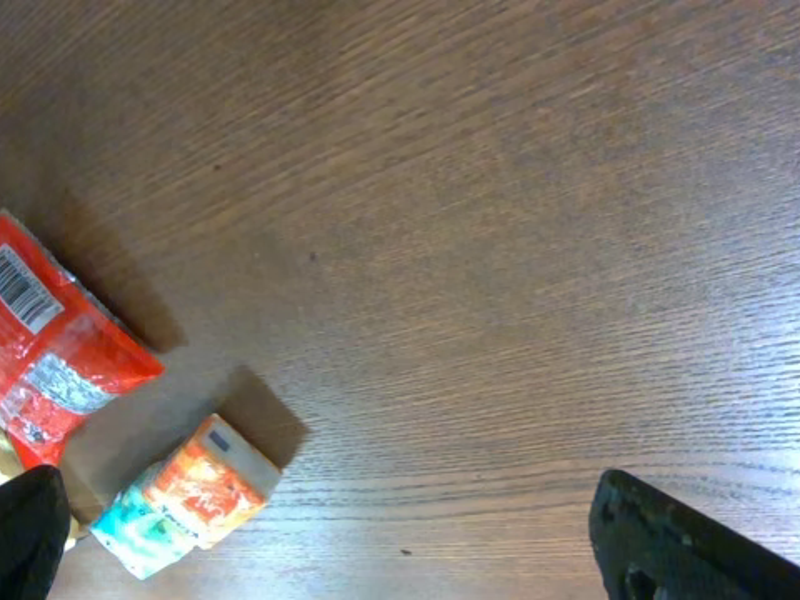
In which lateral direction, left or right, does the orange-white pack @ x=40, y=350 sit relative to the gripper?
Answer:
My answer: left.
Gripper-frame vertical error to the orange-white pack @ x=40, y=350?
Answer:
It's 71 mm down in the gripper's frame.
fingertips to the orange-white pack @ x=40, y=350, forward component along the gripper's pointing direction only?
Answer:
Roughly 173 mm.
